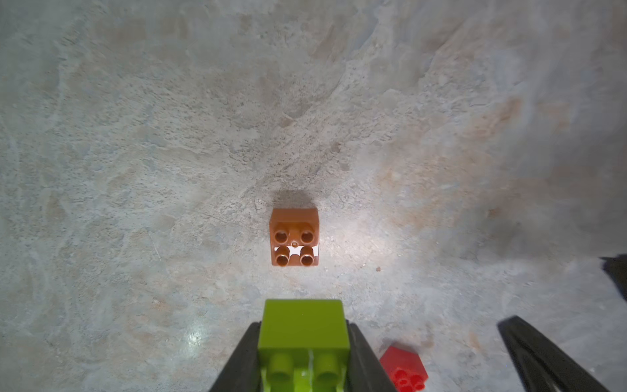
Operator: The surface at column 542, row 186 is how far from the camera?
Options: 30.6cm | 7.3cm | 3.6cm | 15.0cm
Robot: 15.0cm
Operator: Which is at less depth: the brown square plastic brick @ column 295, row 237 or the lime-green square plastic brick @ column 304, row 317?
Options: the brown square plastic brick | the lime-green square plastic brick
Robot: the lime-green square plastic brick
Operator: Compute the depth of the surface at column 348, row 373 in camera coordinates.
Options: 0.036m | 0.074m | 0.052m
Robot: 0.074m
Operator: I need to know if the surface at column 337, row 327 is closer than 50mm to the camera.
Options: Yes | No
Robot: No
